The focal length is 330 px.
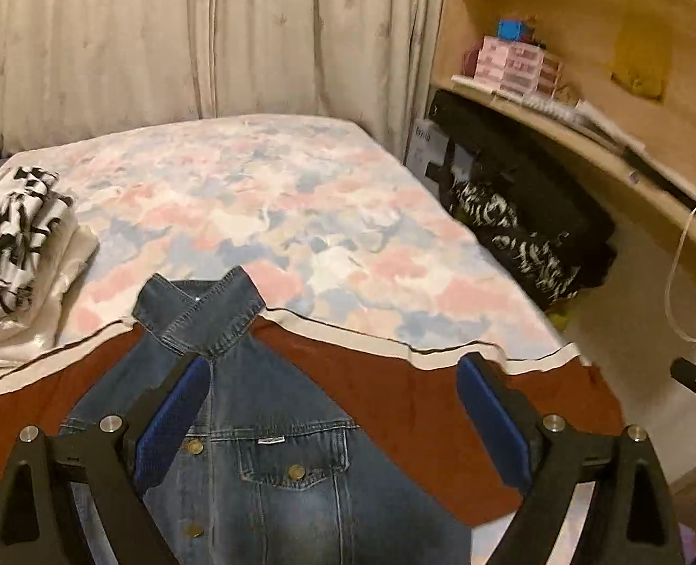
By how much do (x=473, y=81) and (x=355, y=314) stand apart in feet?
3.75

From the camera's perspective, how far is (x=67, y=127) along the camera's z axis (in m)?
1.05

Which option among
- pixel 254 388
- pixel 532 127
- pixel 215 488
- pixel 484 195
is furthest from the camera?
pixel 484 195

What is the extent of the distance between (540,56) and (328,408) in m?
1.36

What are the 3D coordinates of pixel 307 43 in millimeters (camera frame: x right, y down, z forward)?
(-175, -1073, 1202)

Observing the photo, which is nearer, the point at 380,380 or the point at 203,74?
the point at 380,380

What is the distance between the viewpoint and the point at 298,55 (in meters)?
1.24

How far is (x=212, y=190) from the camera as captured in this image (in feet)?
2.66

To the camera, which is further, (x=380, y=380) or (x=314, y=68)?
(x=314, y=68)

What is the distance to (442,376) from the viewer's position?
0.45 meters

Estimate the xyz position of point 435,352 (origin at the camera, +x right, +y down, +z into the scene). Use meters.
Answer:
(0.135, 0.109, 0.488)

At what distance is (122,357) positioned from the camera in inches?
15.70

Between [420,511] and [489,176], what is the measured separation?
1.15 meters

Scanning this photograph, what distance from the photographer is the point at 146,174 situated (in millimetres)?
855

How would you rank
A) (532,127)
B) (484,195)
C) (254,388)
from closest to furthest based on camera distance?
(254,388) < (532,127) < (484,195)

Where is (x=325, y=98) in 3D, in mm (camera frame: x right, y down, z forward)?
(-102, -889, 1422)

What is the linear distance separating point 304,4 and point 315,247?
1207 millimetres

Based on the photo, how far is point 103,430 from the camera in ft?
0.21

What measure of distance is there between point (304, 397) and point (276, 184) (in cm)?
63.1

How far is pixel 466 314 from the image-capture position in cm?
55.0

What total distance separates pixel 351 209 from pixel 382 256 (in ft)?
0.63

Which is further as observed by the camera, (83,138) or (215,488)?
(83,138)

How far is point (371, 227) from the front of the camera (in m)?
0.73
